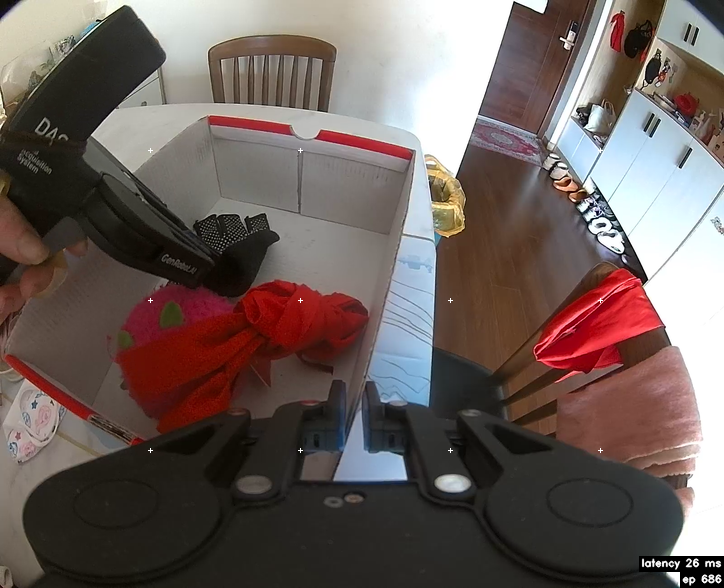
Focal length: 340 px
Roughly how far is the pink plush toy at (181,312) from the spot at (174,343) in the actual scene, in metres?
0.024 m
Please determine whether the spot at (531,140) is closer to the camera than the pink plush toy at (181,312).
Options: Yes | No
No
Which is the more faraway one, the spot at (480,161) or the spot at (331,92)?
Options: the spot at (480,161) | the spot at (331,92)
the spot at (480,161)
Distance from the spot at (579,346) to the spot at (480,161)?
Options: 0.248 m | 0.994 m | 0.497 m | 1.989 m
1.989 m
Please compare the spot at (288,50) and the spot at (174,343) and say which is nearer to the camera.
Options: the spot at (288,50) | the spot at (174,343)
the spot at (174,343)
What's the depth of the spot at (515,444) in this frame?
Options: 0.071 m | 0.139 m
0.071 m
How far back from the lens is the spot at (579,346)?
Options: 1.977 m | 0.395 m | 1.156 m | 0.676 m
0.395 m
